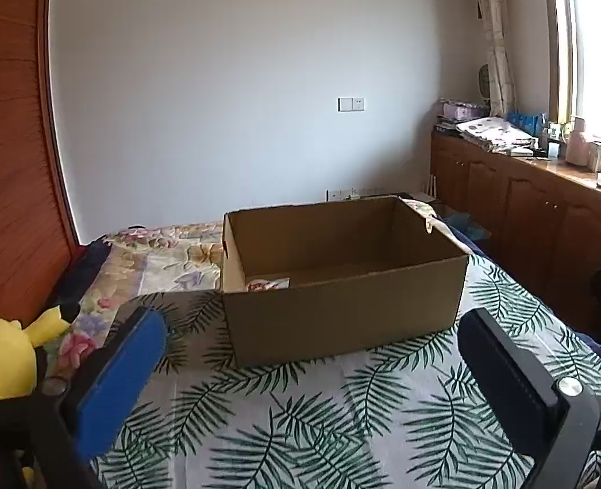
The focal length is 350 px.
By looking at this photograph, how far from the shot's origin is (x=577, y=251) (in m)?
1.160

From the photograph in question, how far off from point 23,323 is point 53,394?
1039 millimetres

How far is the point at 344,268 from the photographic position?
0.636 metres

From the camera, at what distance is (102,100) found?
5.925 feet

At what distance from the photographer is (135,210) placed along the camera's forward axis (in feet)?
7.061

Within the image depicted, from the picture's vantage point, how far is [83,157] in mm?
1929

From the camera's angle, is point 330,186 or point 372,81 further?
point 330,186

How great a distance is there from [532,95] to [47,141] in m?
2.436

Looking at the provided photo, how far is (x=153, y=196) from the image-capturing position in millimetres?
2135

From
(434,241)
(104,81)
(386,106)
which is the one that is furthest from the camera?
(386,106)

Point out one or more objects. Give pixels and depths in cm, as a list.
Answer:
- floral quilt (159, 252): 124.3 cm
- wooden cabinet run (544, 217): 134.1 cm
- palm-leaf sheet (291, 449): 31.9 cm
- open cardboard box (345, 287): 38.8 cm

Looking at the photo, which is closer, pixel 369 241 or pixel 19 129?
pixel 369 241

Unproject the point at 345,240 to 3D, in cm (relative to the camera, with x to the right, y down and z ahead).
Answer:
(8.0, -0.7, 62.6)

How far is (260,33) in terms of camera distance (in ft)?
5.957

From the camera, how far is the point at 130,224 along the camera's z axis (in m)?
2.185

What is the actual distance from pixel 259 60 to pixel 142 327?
2.114 meters

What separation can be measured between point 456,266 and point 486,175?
1.622 metres

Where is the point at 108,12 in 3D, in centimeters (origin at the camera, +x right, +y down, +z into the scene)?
(-119.3, -136.0, 156.5)
